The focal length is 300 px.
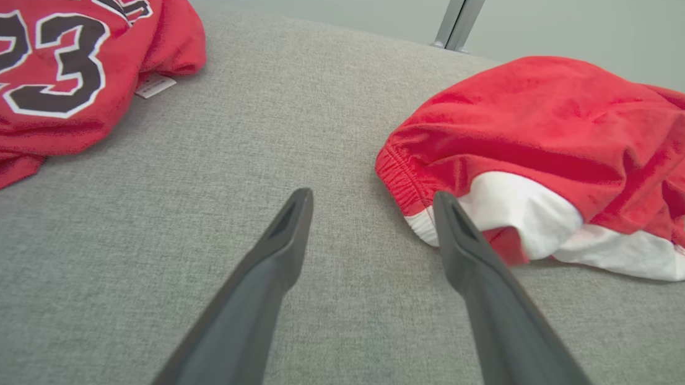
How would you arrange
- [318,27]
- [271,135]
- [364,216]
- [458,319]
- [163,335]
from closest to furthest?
[163,335] < [458,319] < [364,216] < [271,135] < [318,27]

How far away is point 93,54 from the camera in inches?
6.88

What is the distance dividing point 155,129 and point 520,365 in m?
0.219

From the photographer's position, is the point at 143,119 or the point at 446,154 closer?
the point at 446,154

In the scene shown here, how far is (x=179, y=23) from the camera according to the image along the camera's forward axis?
0.706 feet

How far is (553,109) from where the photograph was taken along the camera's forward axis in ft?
0.511

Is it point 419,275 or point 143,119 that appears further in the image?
point 143,119

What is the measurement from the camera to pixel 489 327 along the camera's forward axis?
2.56 inches

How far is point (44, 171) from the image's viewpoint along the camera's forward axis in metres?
0.166

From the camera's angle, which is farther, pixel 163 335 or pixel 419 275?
pixel 419 275

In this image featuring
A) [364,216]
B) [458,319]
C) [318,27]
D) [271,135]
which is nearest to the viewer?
[458,319]

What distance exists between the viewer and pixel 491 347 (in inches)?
2.51

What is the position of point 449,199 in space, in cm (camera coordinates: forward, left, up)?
(9.6, -3.5, -0.2)

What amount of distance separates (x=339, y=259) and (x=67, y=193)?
0.477ft

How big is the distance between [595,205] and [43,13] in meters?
0.325

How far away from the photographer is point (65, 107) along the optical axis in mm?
162

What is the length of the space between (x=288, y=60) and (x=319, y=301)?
0.213 m

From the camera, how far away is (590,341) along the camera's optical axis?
6.10 inches

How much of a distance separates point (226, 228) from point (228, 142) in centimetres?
6.3

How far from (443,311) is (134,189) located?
0.176m

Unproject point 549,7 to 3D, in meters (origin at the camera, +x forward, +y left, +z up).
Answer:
(0.620, -0.466, 0.419)

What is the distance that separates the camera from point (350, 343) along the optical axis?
0.140m

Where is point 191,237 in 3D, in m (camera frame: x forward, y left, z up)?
(0.156, 0.075, -0.022)
